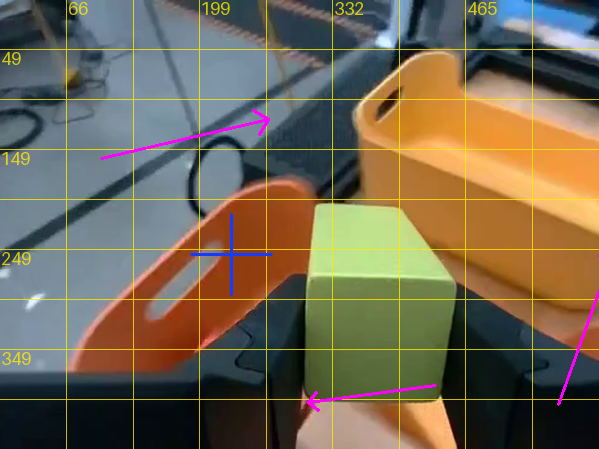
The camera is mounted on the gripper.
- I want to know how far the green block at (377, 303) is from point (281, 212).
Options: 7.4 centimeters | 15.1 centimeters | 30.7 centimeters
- 15.1 centimeters
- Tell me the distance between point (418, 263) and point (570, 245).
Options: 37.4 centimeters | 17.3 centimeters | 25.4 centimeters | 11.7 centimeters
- 17.3 centimeters
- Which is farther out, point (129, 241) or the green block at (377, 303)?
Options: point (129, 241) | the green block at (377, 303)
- point (129, 241)
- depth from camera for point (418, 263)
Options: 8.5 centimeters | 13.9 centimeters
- 8.5 centimeters
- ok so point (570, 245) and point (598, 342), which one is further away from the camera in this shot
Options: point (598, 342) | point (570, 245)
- point (570, 245)
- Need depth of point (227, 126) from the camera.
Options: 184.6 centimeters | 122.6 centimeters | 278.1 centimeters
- 184.6 centimeters
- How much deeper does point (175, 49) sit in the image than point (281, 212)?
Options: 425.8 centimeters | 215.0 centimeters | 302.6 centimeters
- 215.0 centimeters
